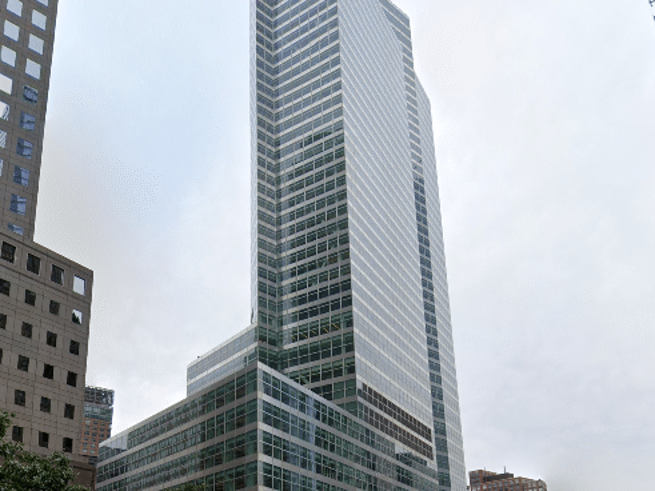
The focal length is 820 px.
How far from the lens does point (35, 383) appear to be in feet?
258

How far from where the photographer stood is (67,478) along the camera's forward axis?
51560 millimetres

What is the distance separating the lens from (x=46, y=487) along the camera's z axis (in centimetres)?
4993

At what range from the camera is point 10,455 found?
49.4 m

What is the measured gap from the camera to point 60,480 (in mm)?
50456

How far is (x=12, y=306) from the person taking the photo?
7879 centimetres

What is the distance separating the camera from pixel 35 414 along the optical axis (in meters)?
77.8

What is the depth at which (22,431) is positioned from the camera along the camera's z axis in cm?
7598

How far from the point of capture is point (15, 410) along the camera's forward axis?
75510mm
